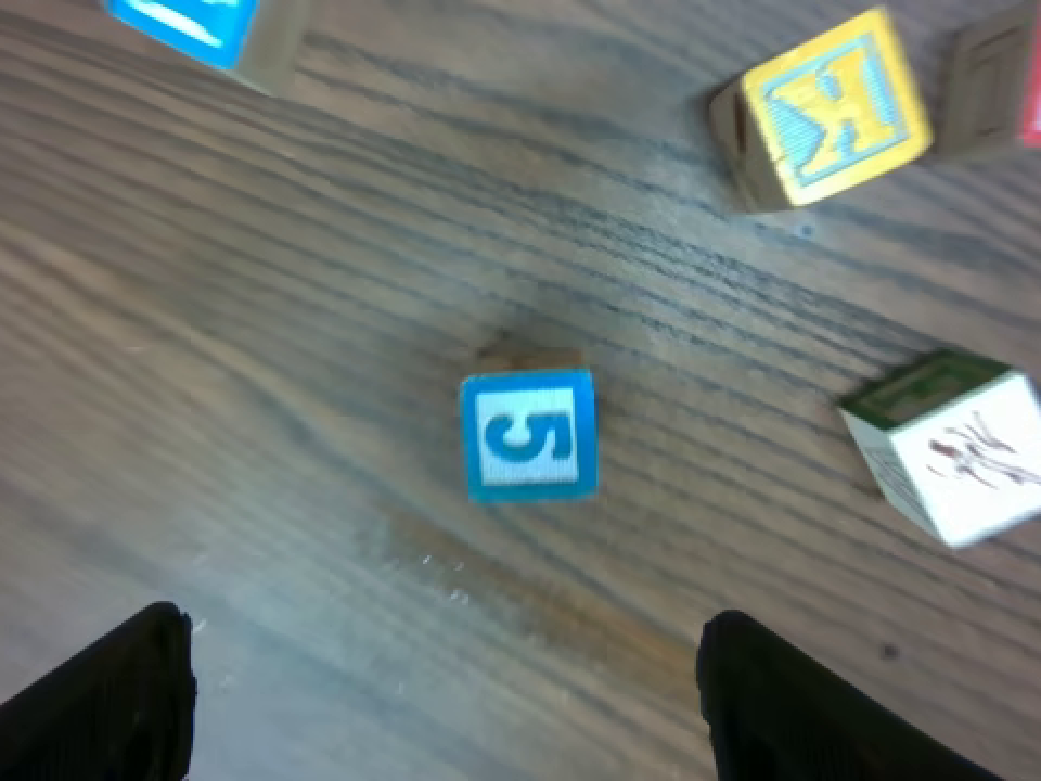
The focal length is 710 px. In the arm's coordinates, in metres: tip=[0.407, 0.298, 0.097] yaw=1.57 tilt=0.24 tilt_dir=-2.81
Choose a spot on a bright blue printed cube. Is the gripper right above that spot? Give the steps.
Bright blue printed cube: at (528, 408)
Where the gripper would land: (488, 475)
Offset right in the picture ≈ 0.009 m
Offset up in the picture ≈ 0.017 m
Picture right, in the arm's axes = (cos(yaw), sin(yaw)) = (cos(1.57), sin(1.57)) = (0.001, 1.000)
Picture up, in the arm's axes = (-sin(yaw), cos(yaw)) = (-1.000, 0.001)
Move = offset right × picture right + offset up × picture up = 0.009 × (0.001, 1.000) + 0.017 × (-1.000, 0.001) = (-0.017, 0.009) m
Goal = tip + move = (0.407, 0.298) + (-0.017, 0.009) = (0.390, 0.307) m
Length of the move = √((-0.017)² + 0.009²) = 0.019 m
Lined up (within 0.02 m)? 0.019 < 0.02, so yes
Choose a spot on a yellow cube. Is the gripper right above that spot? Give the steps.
Yellow cube: at (818, 122)
Where the gripper would land: (488, 475)
Offset right in the picture ≈ 0.067 m
Offset up in the picture ≈ 0.078 m
Picture right, in the arm's axes = (cos(yaw), sin(yaw)) = (cos(1.57), sin(1.57)) = (0.001, 1.000)
Picture up, in the arm's axes = (-sin(yaw), cos(yaw)) = (-1.000, 0.001)
Move = offset right × picture right + offset up × picture up = 0.067 × (0.001, 1.000) + 0.078 × (-1.000, 0.001) = (-0.078, 0.067) m
Goal = tip + move = (0.407, 0.298) + (-0.078, 0.067) = (0.329, 0.365) m
Length of the move = √((-0.078)² + 0.067²) = 0.103 m
Lined up (within 0.02 m)? 0.103 ≥ 0.02, so no
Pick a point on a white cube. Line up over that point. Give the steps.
White cube: at (953, 432)
Where the gripper would land: (488, 475)
Offset right in the picture ≈ 0.102 m
Offset up in the picture ≈ 0.014 m
Picture right, in the arm's axes = (cos(yaw), sin(yaw)) = (cos(1.57), sin(1.57)) = (0.001, 1.000)
Picture up, in the arm's axes = (-sin(yaw), cos(yaw)) = (-1.000, 0.001)
Move = offset right × picture right + offset up × picture up = 0.102 × (0.001, 1.000) + 0.014 × (-1.000, 0.001) = (-0.014, 0.102) m
Goal = tip + move = (0.407, 0.298) + (-0.014, 0.102) = (0.393, 0.400) m
Length of the move = √((-0.014)² + 0.102²) = 0.103 m
Lined up before moving (within 0.02 m)? 0.103 ≥ 0.02, so no
